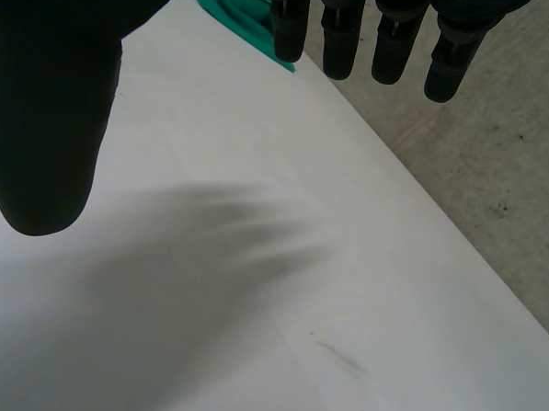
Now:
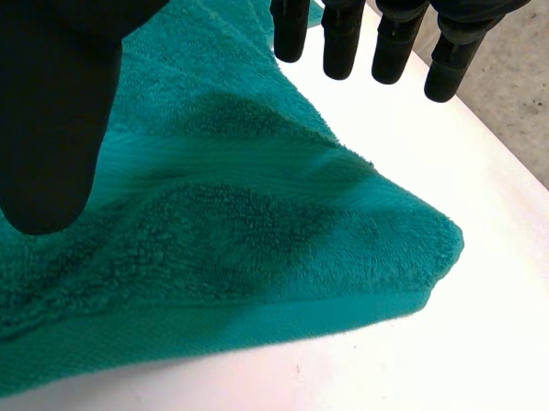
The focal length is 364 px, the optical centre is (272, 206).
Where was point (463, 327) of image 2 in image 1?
out of view
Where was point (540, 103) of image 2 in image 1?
[505, 208]
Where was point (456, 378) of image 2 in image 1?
out of view
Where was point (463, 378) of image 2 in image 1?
out of view
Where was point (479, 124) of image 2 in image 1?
[447, 222]
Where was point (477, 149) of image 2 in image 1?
[443, 248]
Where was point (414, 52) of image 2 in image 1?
hidden
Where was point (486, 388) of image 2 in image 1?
out of view
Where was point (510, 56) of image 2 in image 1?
[476, 161]
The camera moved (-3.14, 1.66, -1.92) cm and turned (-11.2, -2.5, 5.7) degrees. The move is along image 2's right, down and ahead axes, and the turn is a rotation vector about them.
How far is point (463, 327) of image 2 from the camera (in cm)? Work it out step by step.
Same point in image 1: out of view, so can't triangulate
Depth: about 22.7 cm
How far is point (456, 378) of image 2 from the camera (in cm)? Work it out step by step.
Same point in image 1: out of view, so can't triangulate
Depth: about 19.6 cm
